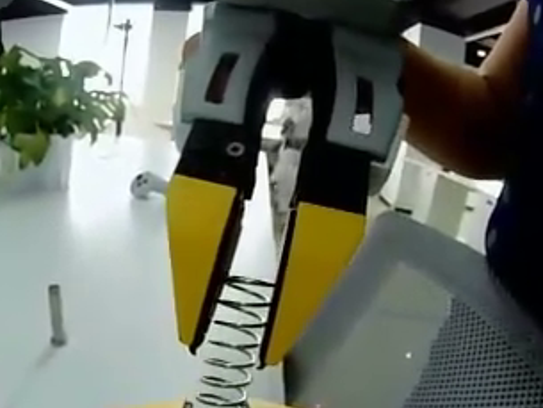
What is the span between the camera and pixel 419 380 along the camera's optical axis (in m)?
0.212

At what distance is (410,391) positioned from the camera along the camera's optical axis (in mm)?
212

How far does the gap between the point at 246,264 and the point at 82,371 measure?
1.026 feet

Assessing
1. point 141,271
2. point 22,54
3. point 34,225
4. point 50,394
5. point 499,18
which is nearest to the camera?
point 50,394

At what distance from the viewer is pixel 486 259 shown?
0.714ft

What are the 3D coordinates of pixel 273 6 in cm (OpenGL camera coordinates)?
(0.3, 8.2, -14.2)

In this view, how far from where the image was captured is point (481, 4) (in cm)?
358.8

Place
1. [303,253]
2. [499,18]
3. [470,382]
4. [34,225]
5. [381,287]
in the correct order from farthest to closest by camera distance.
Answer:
[499,18] → [34,225] → [381,287] → [470,382] → [303,253]

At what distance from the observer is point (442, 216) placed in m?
3.348

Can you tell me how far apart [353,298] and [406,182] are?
13.660ft

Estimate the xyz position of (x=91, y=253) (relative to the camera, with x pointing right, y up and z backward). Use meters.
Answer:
(-0.251, -0.069, -0.483)

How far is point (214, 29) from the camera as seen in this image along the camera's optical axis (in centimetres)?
13.9

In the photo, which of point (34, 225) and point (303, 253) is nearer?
point (303, 253)

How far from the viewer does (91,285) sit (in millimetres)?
400

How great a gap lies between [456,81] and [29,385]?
43.1 centimetres

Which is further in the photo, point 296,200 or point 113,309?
point 113,309

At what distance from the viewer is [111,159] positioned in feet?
4.030

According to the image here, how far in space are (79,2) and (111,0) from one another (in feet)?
1.648

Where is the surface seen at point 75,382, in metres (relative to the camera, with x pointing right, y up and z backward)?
(-0.153, -0.141, -0.245)

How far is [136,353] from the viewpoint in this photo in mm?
303

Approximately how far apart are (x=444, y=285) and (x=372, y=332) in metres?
0.069

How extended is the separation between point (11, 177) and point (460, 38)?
5.543 meters

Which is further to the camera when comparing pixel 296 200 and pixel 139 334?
pixel 139 334
